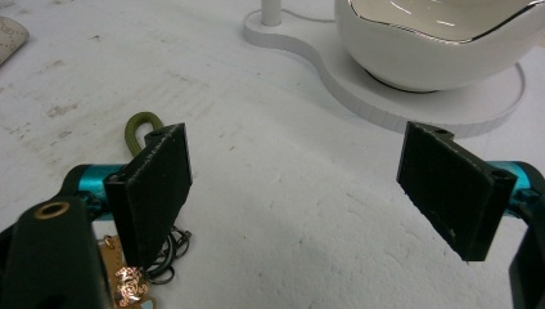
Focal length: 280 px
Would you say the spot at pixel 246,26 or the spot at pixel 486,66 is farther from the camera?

The spot at pixel 246,26.

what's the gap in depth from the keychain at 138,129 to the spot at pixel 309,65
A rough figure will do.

5 centimetres.

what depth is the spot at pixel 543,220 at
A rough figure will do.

6 centimetres.

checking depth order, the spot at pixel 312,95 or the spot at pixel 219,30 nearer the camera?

The spot at pixel 312,95.

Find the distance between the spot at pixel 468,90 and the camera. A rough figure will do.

22 centimetres.

